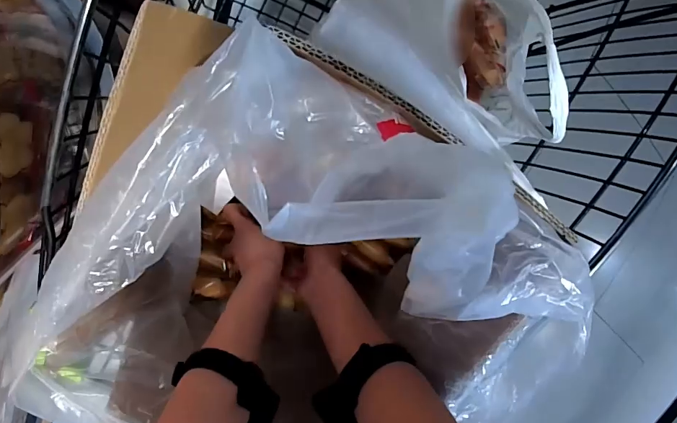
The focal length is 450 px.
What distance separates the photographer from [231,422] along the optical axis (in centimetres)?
26.5

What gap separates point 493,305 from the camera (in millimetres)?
264

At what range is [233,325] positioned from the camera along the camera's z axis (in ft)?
1.072

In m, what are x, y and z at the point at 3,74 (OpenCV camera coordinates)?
(-0.225, -0.112, 0.239)

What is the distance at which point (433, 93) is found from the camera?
0.496 m

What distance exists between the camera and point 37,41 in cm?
29.0

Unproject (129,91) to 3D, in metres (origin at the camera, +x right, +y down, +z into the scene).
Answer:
(-0.118, -0.076, 0.236)

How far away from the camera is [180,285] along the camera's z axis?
442 mm

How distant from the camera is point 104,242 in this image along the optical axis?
8.56 inches

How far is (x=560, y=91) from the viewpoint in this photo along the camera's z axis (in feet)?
0.919

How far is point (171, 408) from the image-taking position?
0.810 ft

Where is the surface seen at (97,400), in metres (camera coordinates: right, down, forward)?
(-0.202, 0.158, 0.310)
